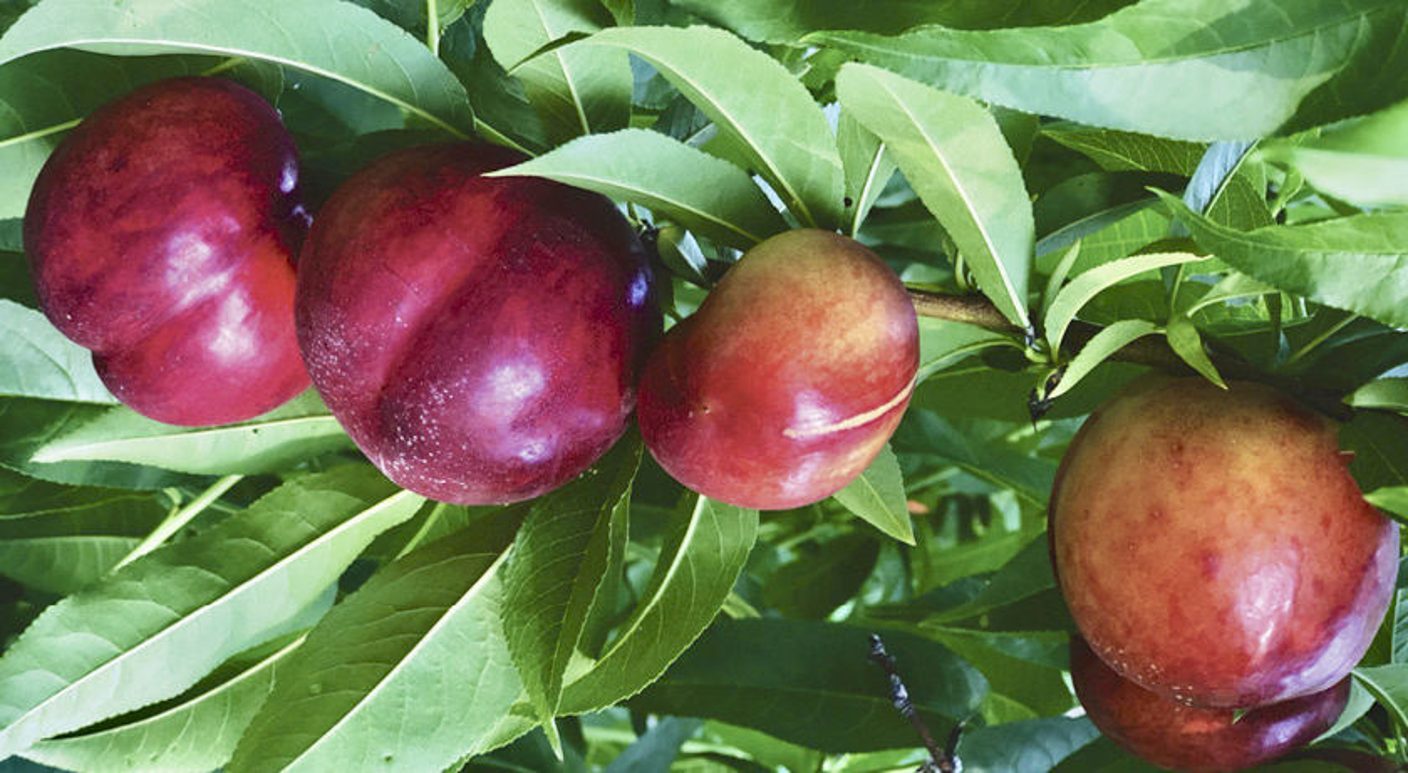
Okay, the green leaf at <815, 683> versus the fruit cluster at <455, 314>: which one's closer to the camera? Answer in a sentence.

Of the green leaf at <815, 683> and the fruit cluster at <455, 314>, the shallower in depth is the fruit cluster.

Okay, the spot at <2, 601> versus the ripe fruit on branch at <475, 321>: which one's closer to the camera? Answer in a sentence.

Of the spot at <2, 601> and the ripe fruit on branch at <475, 321>, the shallower in depth is the ripe fruit on branch at <475, 321>.

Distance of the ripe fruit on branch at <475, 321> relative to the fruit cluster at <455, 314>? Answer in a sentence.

The real-world distance between the fruit cluster at <455, 314> and the ripe fruit on branch at <475, 321> is approximately 0.4 cm.

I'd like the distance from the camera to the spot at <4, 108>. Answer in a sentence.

From where the picture was taken, the spot at <4, 108> is about 32.6 cm away.

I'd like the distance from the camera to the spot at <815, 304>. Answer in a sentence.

The spot at <815, 304> has a depth from the camera of 27.1 cm.

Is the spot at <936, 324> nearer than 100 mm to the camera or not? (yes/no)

no

